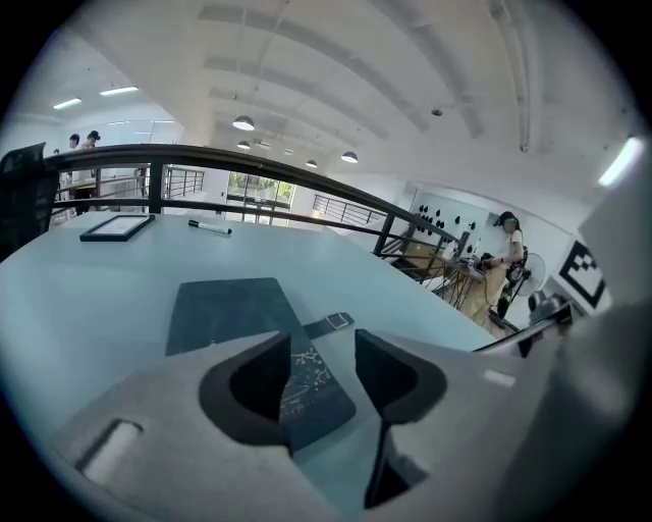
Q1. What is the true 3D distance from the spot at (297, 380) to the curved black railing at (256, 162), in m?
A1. About 0.708 meters apart.

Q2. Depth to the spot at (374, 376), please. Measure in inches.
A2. Maybe 2.8 inches.

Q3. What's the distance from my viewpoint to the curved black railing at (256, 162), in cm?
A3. About 54.2 centimeters from the camera.

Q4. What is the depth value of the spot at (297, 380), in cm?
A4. The camera is 11.0 centimeters from the spot at (297, 380).

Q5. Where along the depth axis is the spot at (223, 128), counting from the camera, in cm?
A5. Its depth is about 376.8 centimeters.

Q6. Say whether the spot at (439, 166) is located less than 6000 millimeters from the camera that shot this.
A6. yes

